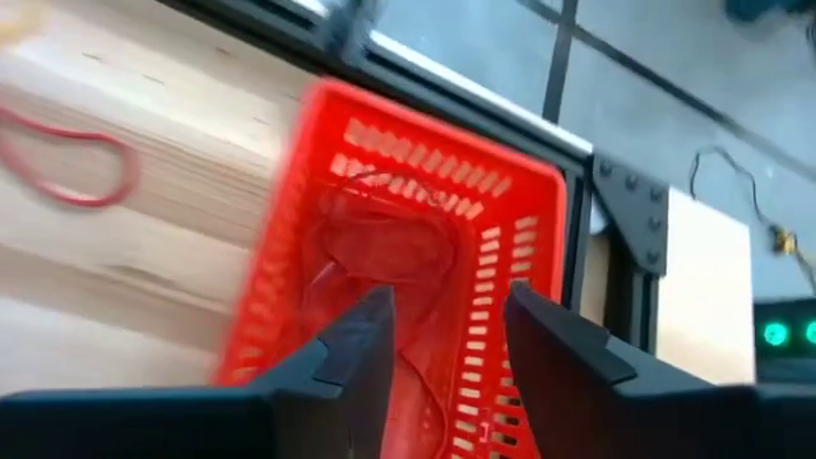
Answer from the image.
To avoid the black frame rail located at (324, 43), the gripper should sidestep right.
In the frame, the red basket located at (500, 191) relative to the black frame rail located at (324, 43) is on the right.
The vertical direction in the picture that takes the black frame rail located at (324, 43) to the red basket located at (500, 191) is down.
